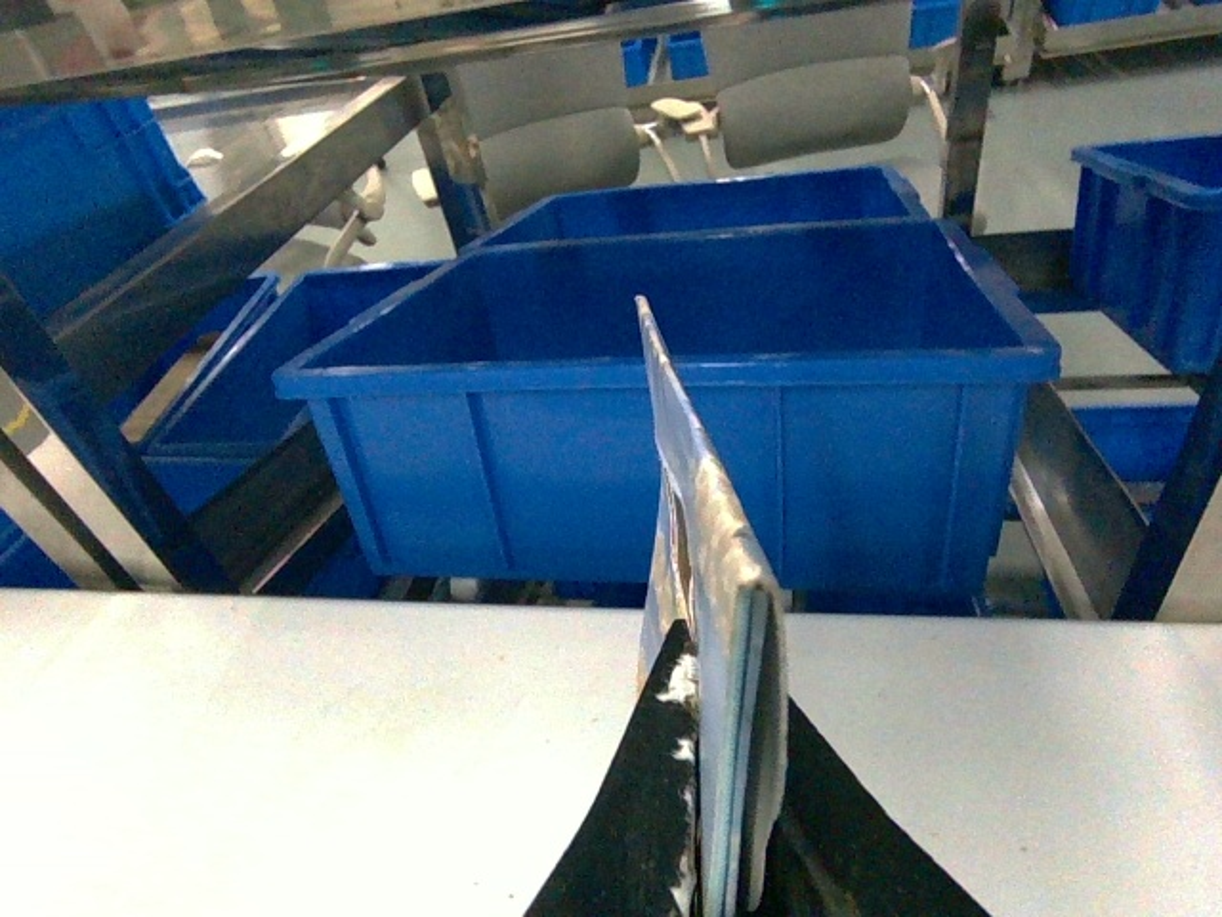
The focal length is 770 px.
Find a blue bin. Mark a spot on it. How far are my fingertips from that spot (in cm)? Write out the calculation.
Where the fingertips would meet: pixel (695, 649), depth ≈ 10.0 cm
Blue bin: pixel (510, 476), depth ≈ 50.6 cm
Forward = object depth - fingertip depth = 50.6 - 10.0 = 40.6 cm
Right of the fingertips ≈ -8.6 cm
Down from the fingertips ≈ -2.2 cm
Distance = √(forward² + right² + down²) = √(40.6² + (-8.6)² + (-2.2)²) = 41.6 cm
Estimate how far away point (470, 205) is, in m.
1.07
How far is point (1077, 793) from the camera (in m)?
0.33
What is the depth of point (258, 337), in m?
1.23
